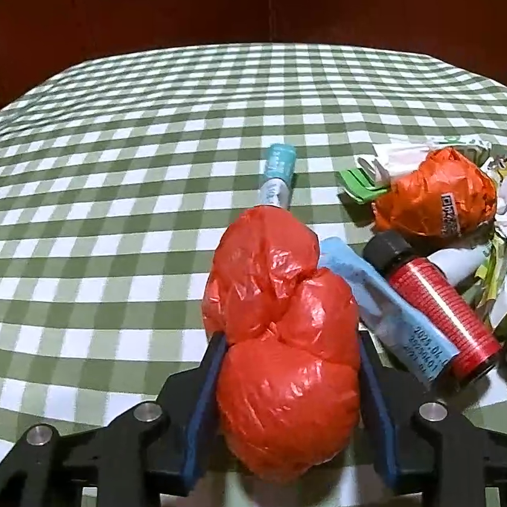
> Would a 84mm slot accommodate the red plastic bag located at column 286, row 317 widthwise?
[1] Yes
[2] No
[1] Yes
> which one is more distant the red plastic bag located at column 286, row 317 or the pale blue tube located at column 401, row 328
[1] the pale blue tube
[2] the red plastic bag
[1] the pale blue tube
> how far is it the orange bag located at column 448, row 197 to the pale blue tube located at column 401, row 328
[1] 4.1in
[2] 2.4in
[2] 2.4in
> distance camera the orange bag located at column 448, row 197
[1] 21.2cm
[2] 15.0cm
[2] 15.0cm
